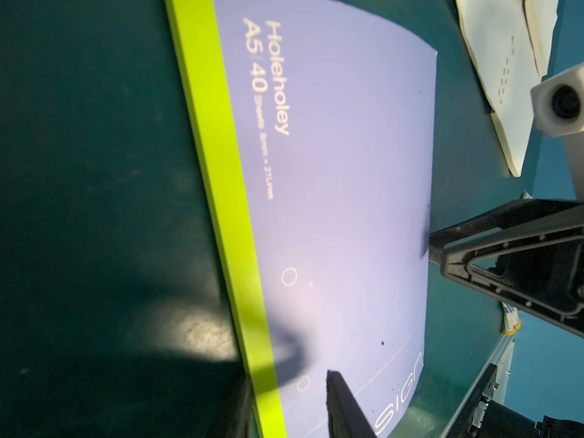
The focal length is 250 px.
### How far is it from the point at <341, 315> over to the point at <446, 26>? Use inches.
6.9

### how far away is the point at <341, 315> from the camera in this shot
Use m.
0.116

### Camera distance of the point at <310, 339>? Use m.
0.104

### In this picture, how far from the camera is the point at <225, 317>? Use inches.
3.3

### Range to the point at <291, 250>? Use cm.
9.2

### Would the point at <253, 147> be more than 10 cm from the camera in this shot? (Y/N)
N

